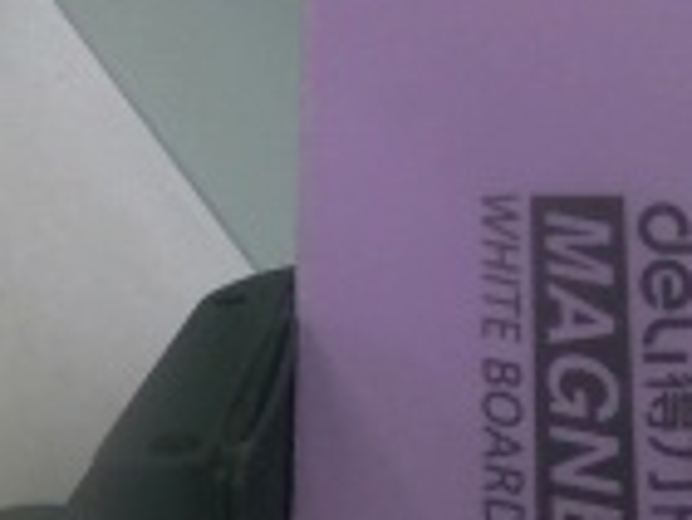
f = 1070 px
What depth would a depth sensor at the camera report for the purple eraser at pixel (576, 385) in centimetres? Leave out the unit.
8.6

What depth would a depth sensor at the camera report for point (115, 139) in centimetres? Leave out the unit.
27.2

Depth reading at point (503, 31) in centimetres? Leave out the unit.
9.3

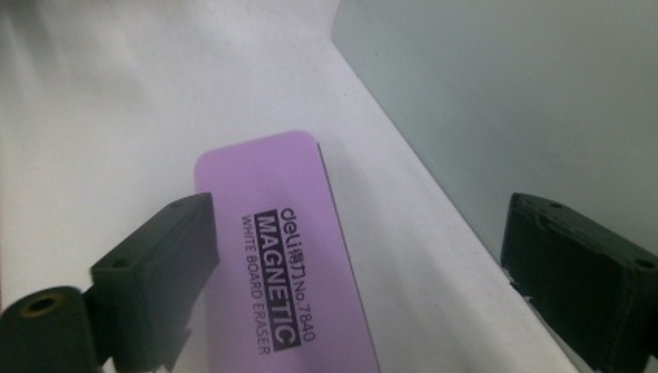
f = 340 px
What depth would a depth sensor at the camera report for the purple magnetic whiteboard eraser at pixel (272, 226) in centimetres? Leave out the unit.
12.0

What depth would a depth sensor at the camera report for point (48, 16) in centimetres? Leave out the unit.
22.6

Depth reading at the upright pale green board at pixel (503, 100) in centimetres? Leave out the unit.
11.8

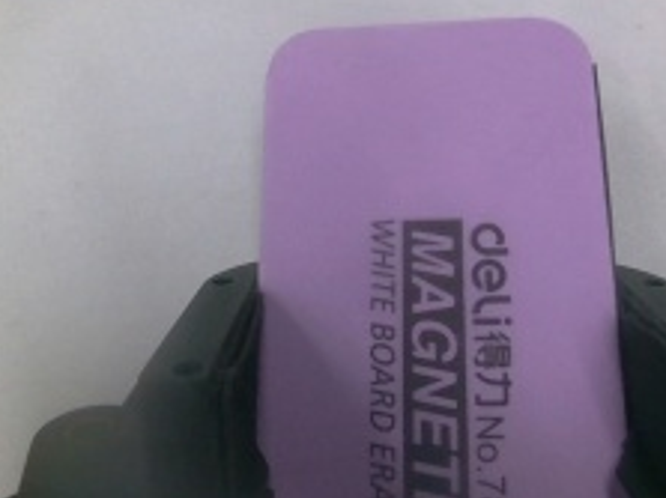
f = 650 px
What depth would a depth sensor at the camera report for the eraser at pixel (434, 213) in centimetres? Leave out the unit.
8.0

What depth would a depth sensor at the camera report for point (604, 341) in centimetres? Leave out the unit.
7.3

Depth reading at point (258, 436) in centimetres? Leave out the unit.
7.6

